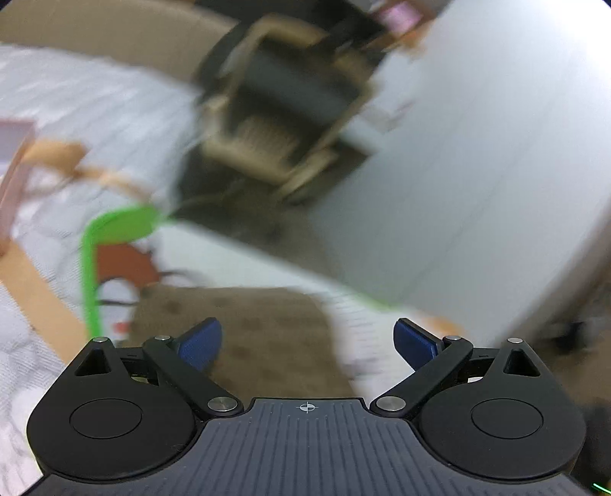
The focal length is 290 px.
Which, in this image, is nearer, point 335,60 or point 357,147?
point 335,60

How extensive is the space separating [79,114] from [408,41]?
1.697 meters

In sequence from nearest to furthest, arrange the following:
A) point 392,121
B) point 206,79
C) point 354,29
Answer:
point 354,29, point 206,79, point 392,121

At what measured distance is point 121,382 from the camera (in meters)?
0.059

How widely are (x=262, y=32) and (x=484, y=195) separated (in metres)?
0.909

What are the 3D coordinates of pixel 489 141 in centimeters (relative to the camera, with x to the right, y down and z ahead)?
(69.8, -42.4, 86.4)

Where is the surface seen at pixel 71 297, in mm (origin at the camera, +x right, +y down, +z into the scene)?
(-196, 37, 177)

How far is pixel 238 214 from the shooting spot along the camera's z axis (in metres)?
1.252

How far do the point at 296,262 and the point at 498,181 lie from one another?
0.955m

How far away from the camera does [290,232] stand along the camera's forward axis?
154.6 centimetres

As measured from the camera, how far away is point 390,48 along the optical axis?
1239 mm

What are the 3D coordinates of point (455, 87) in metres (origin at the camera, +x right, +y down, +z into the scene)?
(0.702, -0.783, 1.048)

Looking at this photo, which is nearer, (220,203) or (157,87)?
(157,87)

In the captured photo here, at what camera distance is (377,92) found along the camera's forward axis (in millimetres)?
810

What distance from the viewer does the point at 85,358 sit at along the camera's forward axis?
0.224 ft

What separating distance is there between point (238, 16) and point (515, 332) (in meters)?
1.800

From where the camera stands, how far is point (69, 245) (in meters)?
0.209

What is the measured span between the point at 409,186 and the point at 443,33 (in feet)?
3.392

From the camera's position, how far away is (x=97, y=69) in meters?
0.633

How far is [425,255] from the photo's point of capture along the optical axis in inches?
40.90

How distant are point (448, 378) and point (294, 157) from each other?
97.1cm

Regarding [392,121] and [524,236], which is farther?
[392,121]

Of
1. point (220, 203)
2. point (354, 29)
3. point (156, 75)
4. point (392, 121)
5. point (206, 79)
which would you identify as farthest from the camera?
point (392, 121)
